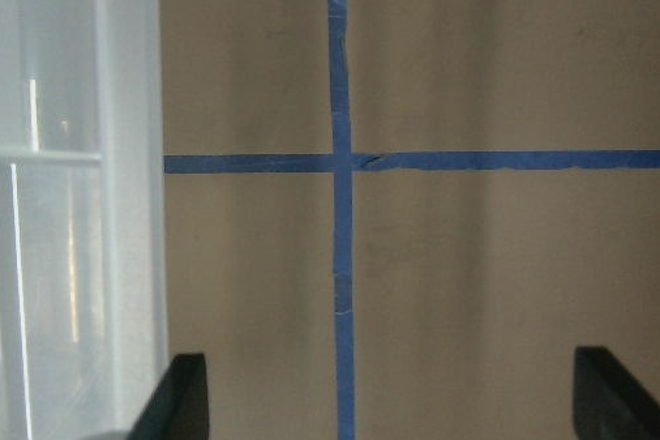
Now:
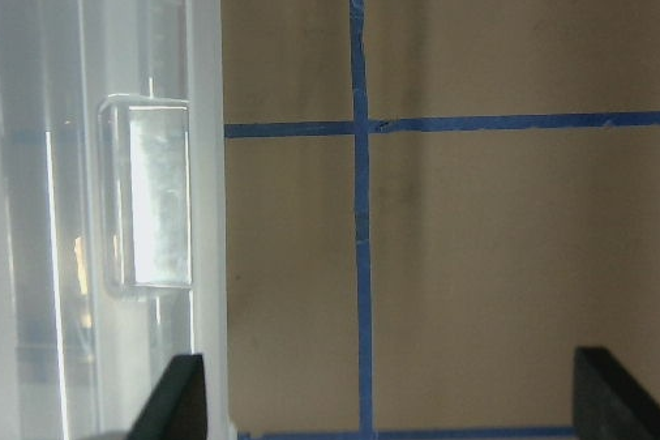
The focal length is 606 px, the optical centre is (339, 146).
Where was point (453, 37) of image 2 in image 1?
[467, 44]
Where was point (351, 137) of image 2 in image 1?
[329, 176]
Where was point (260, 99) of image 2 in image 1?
[208, 124]
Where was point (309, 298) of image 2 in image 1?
[273, 383]
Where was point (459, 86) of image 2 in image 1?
[475, 111]
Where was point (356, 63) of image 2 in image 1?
[336, 78]
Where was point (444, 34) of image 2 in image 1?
[454, 41]
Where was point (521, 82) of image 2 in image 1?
[558, 107]
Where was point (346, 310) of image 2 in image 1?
[321, 400]
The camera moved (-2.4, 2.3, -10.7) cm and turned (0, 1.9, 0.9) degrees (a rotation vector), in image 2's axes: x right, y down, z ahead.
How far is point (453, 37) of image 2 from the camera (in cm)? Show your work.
In image 1: (467, 44)
Lens distortion: small
Corrected for the turn = (467, 44) rotated by (0, -1.9, -0.9) degrees = (445, 43)
Shift in x = 445 - 453 = -8 px, too small to triangulate
Depth ≈ 42.1 cm
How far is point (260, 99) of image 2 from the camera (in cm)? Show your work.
In image 1: (208, 124)
Lens distortion: small
Corrected for the turn = (208, 124) rotated by (0, -1.9, -0.9) degrees = (186, 126)
Shift in x = 186 - 260 = -74 px
Pixels from centre = 186 - 339 = -153 px
Depth = (focal length × move right - pixels from centre × move ahead) / shift = (606 × (-2.4) - (-153) × (-10.7)) / (-74) = (-1454.4 - 1637.1) / (-74) = -3091.5 / (-74) = 41.8 cm
